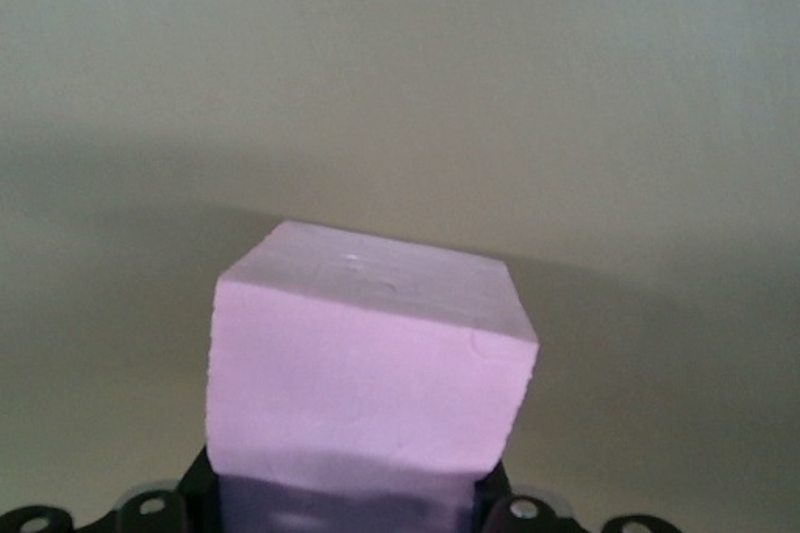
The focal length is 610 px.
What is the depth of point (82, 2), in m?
0.237
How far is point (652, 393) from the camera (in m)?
0.252
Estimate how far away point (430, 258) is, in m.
0.174
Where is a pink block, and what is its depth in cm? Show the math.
Pixel: (372, 360)
Endpoints: (210, 371), (509, 429)
Span in pixels = sqrt((509 - 210)**2 + (429 - 371)**2) = 305 px
Physical span ~ 6.2 cm
Distance from the camera = focal length * physical span / span in pixels = 610 * 6.2 / 305 = 12.4 cm
